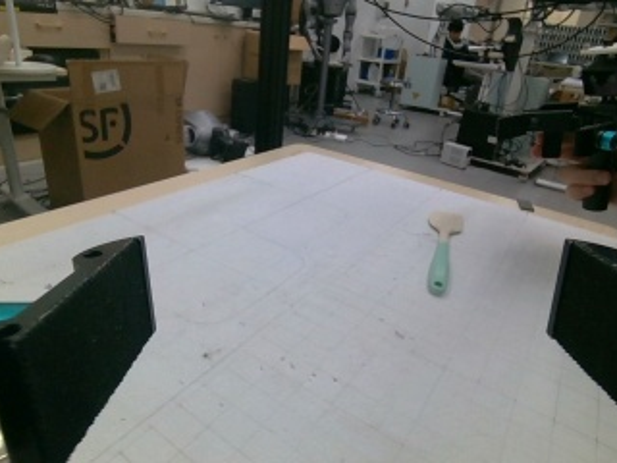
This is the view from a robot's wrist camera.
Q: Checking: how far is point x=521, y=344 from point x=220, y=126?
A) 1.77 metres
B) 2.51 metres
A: B
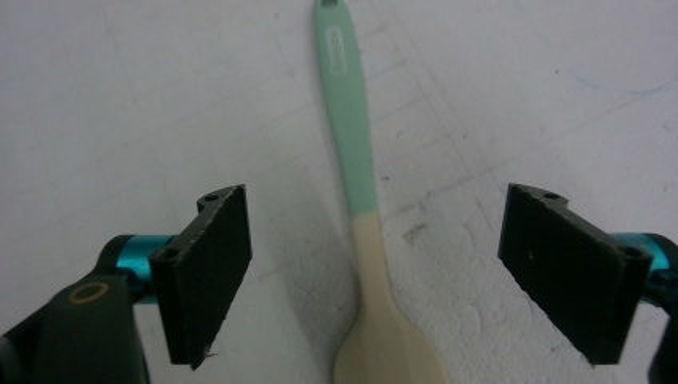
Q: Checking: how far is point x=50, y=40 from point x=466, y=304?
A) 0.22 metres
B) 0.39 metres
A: A
